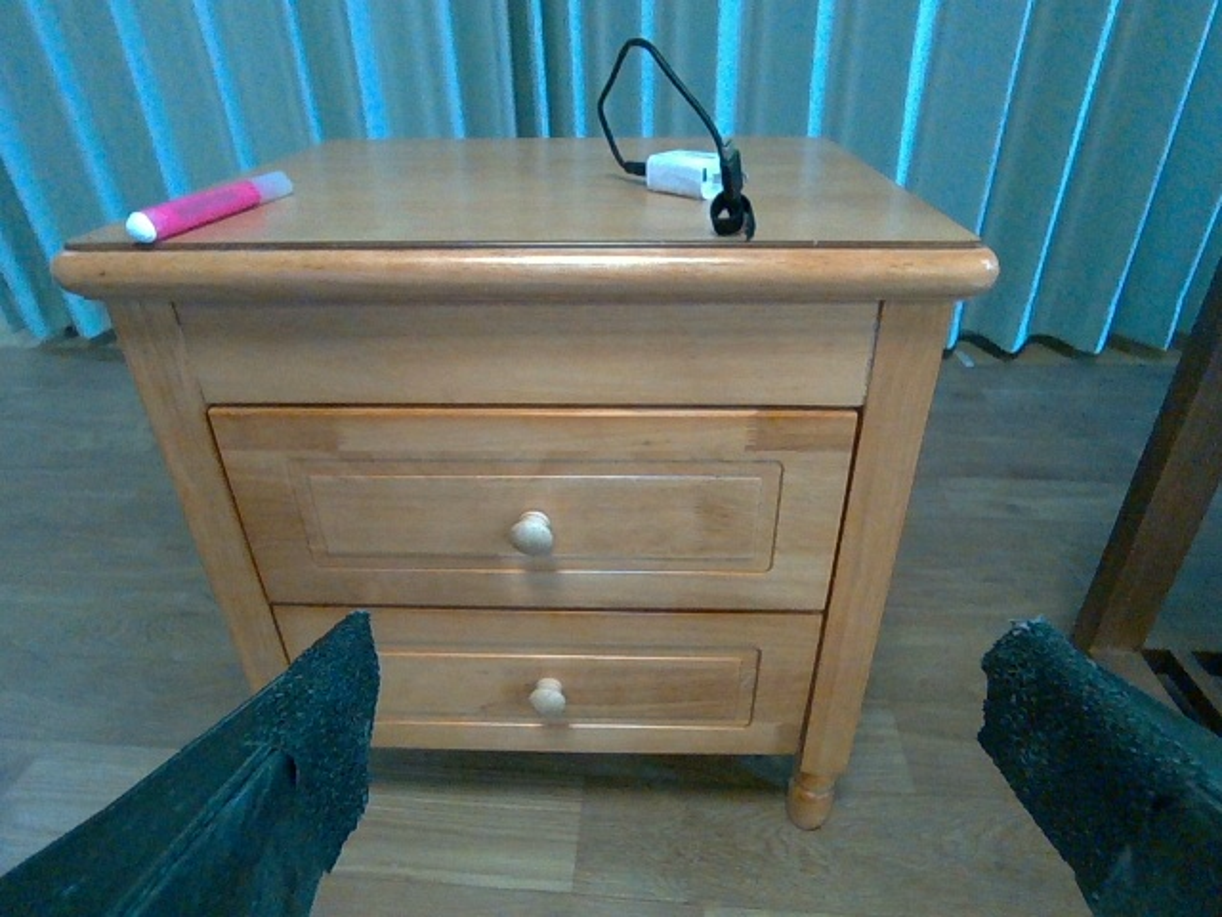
Is the drawer at (367, 505) farther from the left or right edge of the photo?
right

Splitting the image down the middle, would the left piece hold more or less of the drawer at (367, 505) than the right piece?
more

